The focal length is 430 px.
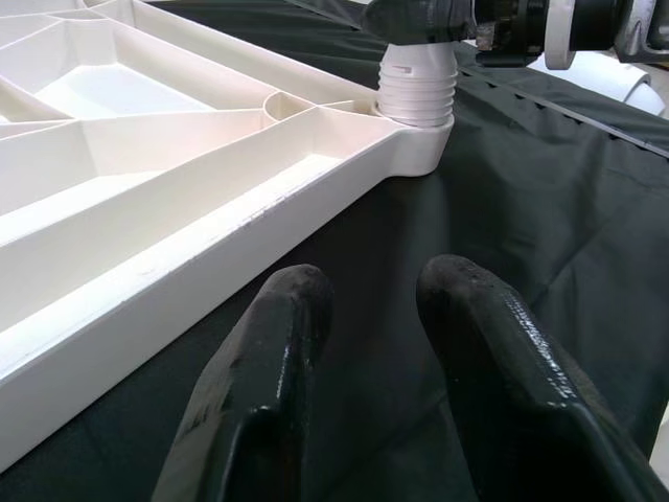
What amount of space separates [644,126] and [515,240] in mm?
303

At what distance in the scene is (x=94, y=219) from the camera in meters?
0.153

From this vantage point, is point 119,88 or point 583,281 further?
point 119,88

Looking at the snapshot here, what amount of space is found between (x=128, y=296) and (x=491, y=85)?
1.439 ft

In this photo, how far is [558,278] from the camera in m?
0.215

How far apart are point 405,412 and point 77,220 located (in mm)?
130

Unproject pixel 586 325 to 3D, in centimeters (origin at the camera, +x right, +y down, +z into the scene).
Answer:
(11.1, 3.2, 19.2)

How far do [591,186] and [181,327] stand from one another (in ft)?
0.958

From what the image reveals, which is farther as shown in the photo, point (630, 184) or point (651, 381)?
point (630, 184)

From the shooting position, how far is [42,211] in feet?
0.616

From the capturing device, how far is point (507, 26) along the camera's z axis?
0.220 m

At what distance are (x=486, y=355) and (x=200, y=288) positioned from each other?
11.1 centimetres

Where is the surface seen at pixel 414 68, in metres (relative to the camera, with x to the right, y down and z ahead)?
(0.042, -0.106, 0.242)

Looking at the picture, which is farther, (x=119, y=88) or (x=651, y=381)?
(x=119, y=88)

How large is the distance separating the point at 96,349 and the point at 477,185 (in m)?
0.235

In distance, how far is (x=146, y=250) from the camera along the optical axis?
0.175m

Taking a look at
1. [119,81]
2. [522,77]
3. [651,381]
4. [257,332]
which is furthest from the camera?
[522,77]

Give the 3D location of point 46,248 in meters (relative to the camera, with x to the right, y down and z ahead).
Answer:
(-0.099, -0.002, 0.143)

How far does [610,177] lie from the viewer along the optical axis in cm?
32.2

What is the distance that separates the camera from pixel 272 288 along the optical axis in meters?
0.083

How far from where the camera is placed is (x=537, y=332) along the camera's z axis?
0.066 meters

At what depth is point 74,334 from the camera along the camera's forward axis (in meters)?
0.114

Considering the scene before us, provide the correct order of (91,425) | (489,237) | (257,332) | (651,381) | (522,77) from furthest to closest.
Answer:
(522,77) → (489,237) → (651,381) → (91,425) → (257,332)
